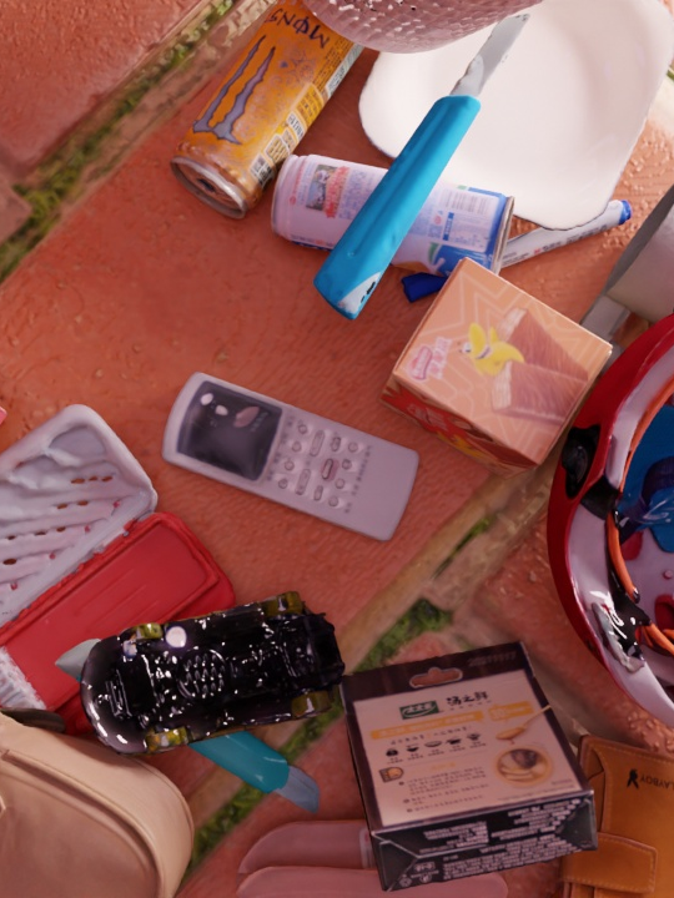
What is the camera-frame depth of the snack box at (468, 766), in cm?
62.3
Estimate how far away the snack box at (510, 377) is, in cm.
64.7
